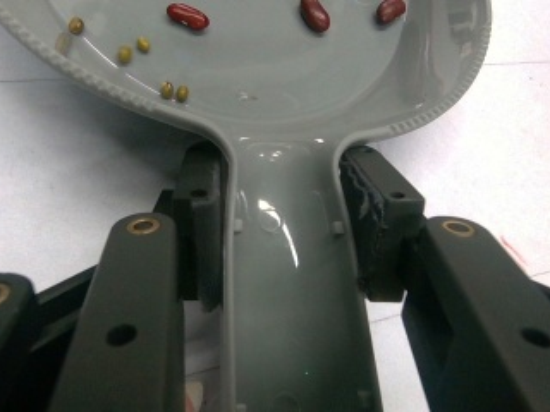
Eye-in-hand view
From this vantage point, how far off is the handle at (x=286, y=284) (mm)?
79
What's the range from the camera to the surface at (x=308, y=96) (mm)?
122
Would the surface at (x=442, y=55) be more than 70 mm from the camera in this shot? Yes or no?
yes
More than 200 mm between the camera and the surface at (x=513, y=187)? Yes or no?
no
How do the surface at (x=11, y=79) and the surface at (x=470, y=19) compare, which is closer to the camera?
surface at (x=11, y=79)
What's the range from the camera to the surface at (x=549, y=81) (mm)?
176
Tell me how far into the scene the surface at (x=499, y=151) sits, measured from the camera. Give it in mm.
152
